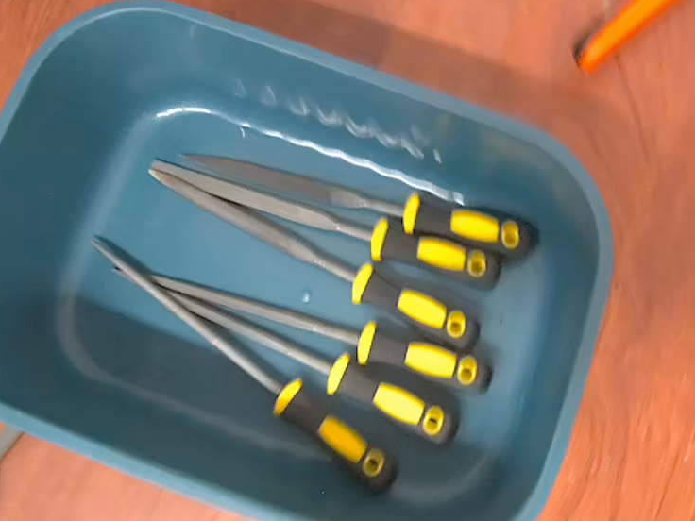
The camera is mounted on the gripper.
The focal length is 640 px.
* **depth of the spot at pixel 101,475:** 30.8 cm
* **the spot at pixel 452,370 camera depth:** 28.1 cm
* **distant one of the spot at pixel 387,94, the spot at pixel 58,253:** The spot at pixel 58,253
